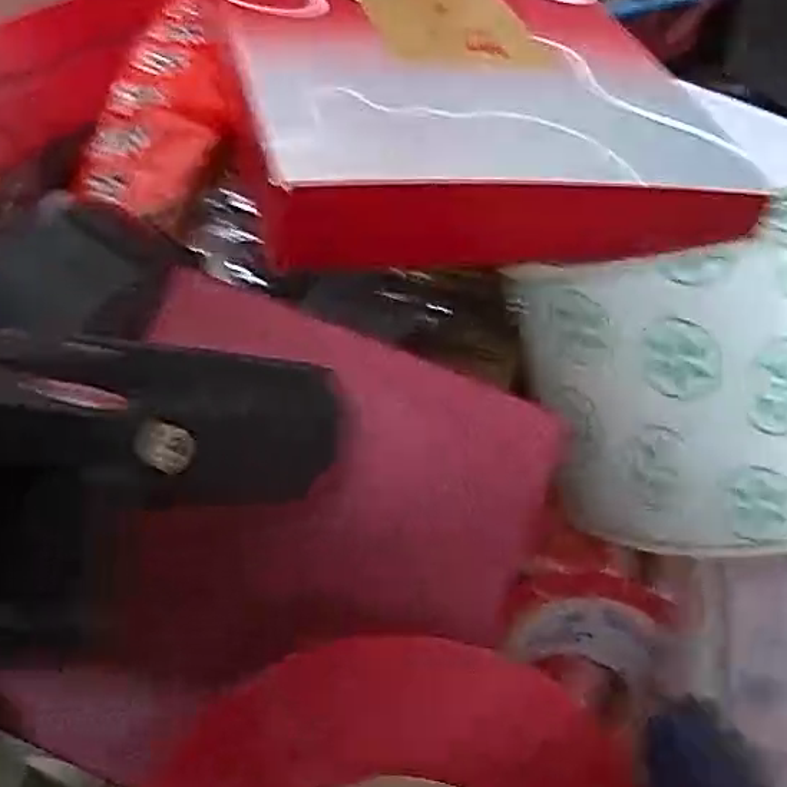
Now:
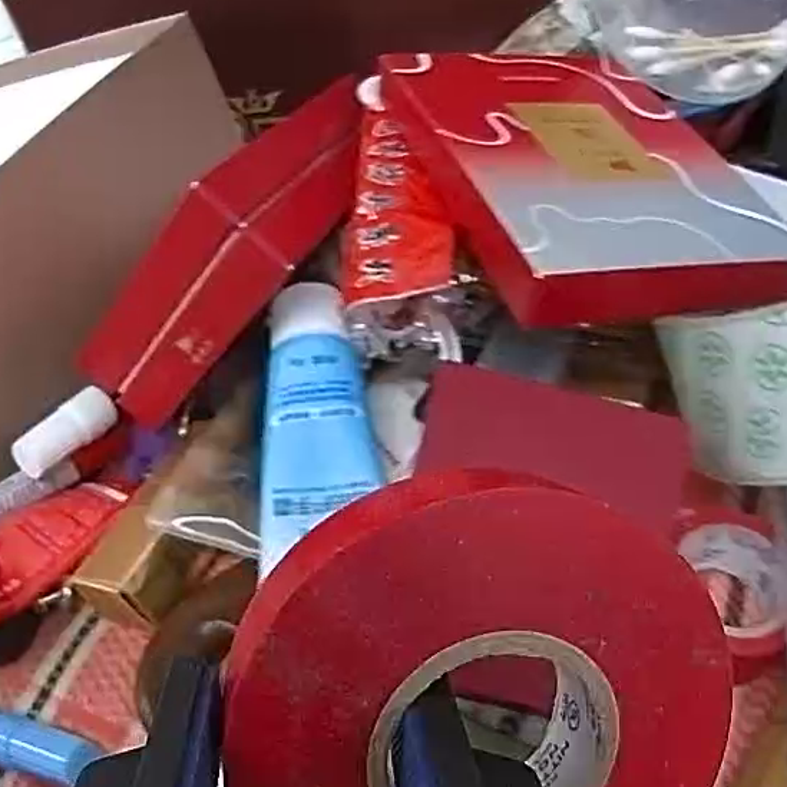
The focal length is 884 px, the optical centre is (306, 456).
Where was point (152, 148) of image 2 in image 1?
out of view
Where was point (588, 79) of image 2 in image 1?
out of view
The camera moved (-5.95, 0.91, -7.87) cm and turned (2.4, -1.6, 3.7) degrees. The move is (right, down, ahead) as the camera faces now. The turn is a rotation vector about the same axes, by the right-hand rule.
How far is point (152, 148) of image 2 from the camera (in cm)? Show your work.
Same point in image 1: out of view, so can't triangulate
Depth ≈ 39.3 cm
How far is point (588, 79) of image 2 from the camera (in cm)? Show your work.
Same point in image 1: out of view, so can't triangulate
Depth ≈ 29.2 cm
